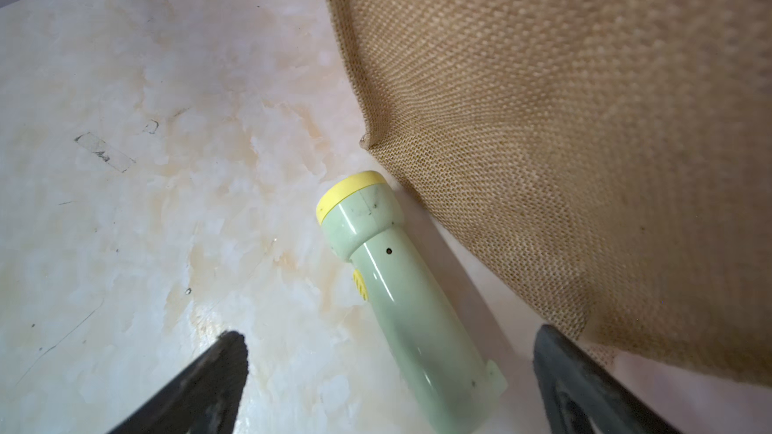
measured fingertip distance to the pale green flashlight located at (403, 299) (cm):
4.8
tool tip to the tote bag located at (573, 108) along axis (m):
0.020
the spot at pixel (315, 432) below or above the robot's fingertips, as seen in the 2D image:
below
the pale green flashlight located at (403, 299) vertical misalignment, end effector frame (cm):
down by 2.4
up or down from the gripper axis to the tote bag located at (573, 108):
up
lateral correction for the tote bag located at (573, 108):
right
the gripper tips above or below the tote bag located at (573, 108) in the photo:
below
